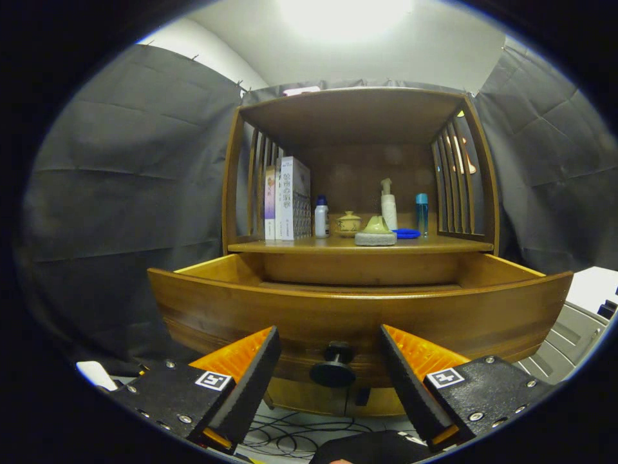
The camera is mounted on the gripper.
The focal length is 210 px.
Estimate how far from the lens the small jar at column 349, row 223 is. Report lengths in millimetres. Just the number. 570
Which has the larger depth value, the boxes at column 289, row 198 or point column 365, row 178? point column 365, row 178
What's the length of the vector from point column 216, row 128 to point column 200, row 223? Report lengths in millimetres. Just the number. 692
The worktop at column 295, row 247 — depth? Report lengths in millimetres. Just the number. 384
